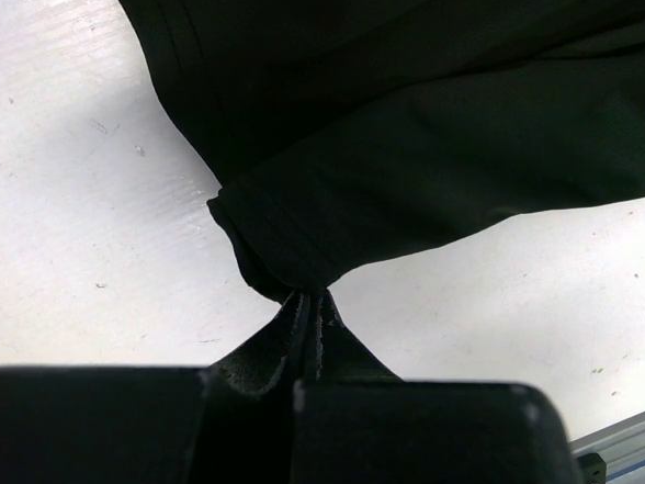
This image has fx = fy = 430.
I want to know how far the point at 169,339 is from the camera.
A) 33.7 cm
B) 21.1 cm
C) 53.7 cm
B

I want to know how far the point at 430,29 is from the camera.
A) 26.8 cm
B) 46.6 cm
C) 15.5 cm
C

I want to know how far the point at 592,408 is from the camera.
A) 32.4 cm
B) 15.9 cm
A

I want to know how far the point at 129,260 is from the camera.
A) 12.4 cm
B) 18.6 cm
B

